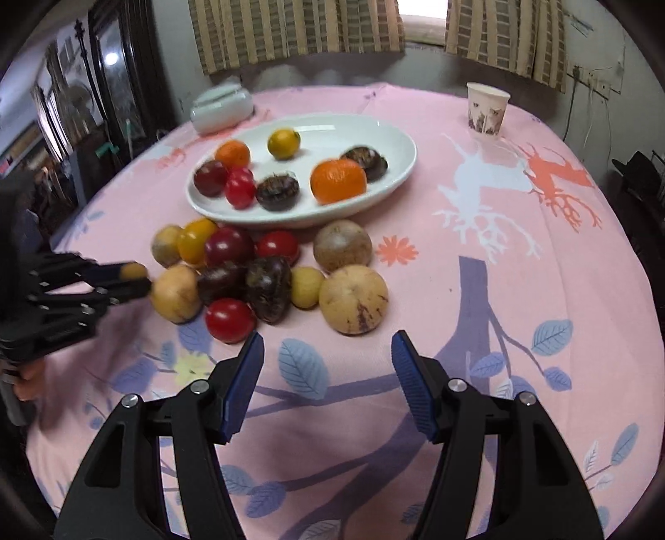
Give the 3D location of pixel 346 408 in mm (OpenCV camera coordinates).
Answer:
(9, 77, 129)

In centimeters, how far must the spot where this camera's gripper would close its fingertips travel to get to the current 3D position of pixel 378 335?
3.8

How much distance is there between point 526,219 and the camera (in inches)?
7.60

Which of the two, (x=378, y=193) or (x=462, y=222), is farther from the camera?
(x=462, y=222)

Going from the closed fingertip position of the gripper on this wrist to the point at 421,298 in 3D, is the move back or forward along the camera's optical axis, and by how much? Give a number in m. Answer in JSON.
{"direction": "forward", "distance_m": 0.036}

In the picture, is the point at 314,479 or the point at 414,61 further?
the point at 414,61

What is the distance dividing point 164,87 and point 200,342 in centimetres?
160.7

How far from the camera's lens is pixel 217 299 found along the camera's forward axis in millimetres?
155

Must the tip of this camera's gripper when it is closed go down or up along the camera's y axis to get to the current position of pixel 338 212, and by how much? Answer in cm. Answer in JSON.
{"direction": "up", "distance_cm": 7.9}

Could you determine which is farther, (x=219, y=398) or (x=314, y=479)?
(x=314, y=479)

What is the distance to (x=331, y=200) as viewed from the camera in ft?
0.65

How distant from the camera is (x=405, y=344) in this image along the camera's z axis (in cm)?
10.4

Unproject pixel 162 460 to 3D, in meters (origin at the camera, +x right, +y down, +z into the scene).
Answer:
(-0.109, 0.124, 0.104)

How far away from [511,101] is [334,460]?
46.21 inches

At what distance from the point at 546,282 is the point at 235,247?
24.5 centimetres

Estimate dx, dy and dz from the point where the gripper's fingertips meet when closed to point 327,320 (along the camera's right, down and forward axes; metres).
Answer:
(-0.002, -0.007, 0.022)

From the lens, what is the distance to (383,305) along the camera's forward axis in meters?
0.14

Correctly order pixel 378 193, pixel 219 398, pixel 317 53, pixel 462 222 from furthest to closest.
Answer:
pixel 317 53 → pixel 462 222 → pixel 378 193 → pixel 219 398

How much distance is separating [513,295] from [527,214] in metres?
0.11

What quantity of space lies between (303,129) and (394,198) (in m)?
0.20

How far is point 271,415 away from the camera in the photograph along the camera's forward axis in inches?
5.08

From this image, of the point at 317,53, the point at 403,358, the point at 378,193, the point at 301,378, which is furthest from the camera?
the point at 317,53

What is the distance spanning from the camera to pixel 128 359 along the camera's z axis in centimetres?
15.4

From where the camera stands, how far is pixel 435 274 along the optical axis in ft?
0.58

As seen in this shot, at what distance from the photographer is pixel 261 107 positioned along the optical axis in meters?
0.46

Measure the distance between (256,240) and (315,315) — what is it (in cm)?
8.0

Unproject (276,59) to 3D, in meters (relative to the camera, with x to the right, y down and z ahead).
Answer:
(-0.235, -0.935, 0.819)
